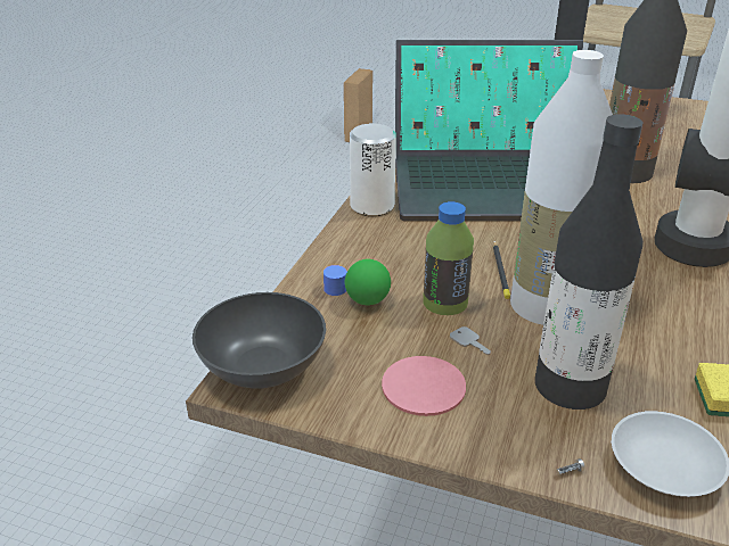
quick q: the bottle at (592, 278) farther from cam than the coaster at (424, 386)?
No
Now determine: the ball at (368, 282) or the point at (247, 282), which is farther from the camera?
The point at (247, 282)
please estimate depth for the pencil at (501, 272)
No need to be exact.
97 centimetres
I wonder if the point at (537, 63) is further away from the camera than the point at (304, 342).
Yes
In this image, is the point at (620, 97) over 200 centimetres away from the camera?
No
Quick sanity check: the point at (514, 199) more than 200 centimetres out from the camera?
No
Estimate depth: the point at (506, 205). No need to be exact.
111 centimetres
